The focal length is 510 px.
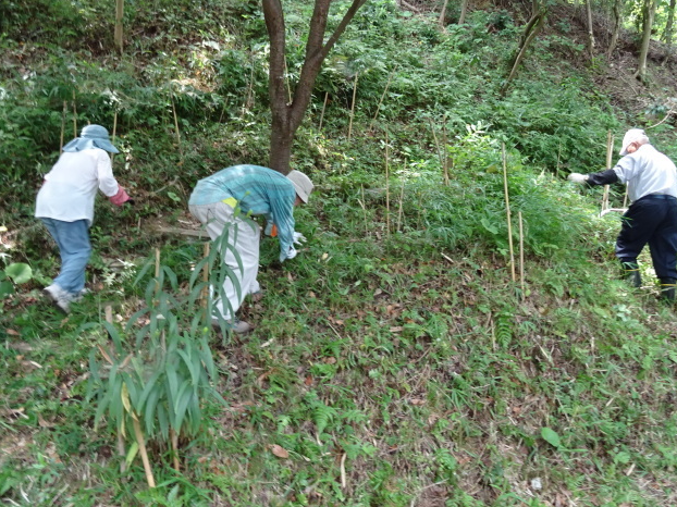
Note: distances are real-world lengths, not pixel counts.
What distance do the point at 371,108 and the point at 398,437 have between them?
210 inches

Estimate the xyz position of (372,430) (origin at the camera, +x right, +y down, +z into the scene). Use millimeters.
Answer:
(226, 1161, 3456)

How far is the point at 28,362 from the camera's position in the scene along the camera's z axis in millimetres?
3489

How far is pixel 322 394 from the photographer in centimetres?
356

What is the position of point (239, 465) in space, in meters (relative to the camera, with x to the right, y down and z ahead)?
(-0.57, 1.21, 3.02)

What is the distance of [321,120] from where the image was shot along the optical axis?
267 inches

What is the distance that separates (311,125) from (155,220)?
2698 millimetres

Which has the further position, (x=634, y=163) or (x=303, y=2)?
(x=303, y=2)

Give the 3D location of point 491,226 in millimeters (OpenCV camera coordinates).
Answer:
(1415, -252, 4741)

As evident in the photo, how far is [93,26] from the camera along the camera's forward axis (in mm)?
6910

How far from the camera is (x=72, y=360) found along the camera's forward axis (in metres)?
3.45

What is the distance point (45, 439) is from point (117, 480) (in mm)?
535

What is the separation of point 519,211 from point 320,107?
3.54 m

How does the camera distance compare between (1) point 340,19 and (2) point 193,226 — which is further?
(1) point 340,19

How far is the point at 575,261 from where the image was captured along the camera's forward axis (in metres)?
4.85

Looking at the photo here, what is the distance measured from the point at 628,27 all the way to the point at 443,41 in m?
8.83

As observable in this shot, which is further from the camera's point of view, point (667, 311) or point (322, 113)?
point (322, 113)

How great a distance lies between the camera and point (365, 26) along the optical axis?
9.55 metres

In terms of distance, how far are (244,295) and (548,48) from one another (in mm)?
11290

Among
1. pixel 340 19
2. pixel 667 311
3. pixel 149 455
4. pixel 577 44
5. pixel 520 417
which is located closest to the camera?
pixel 149 455

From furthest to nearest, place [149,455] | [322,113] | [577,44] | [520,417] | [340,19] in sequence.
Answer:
[577,44] → [340,19] → [322,113] → [520,417] → [149,455]

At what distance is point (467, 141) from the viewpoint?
628 centimetres

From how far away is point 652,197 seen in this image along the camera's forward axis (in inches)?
187
